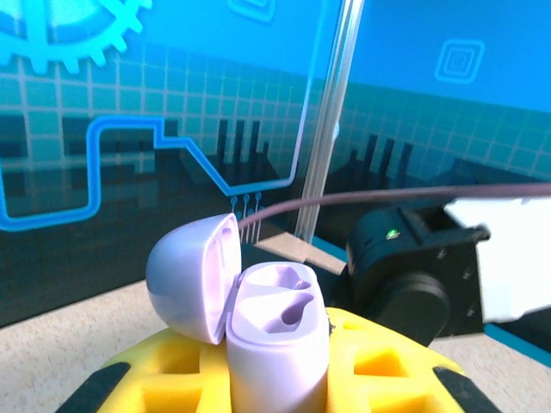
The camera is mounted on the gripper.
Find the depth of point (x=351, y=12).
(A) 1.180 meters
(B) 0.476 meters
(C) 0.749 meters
C
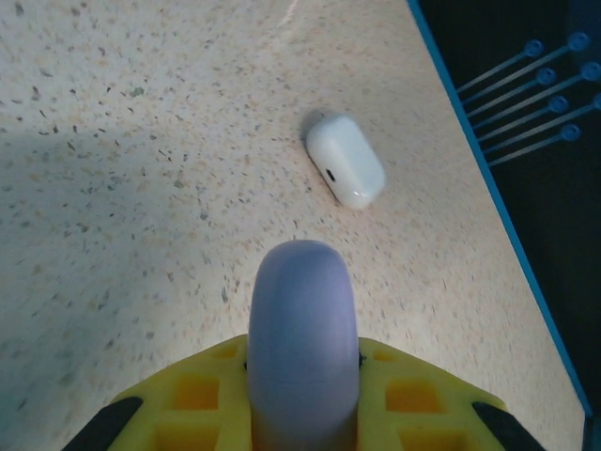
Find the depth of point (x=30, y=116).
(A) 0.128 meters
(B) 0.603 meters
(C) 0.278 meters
A
